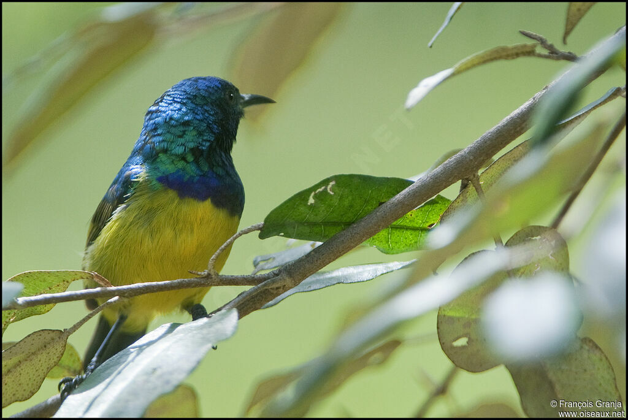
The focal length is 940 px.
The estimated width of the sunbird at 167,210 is 3 cm.
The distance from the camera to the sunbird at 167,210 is 22 cm.
